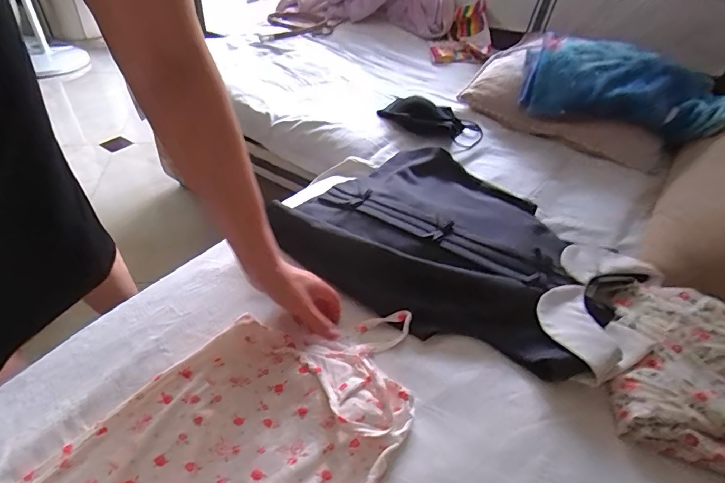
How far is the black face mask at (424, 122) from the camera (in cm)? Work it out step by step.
Edges: (389, 104), (482, 139)
True size ≈ 22.4 cm
Apparent size = √((482 − 389)² + (139 − 104)²) = 99 px
Focal length ≈ 420 px
Depth = focal length × true size / apparent size = 420 × 22.4 / 99 = 95.0 cm
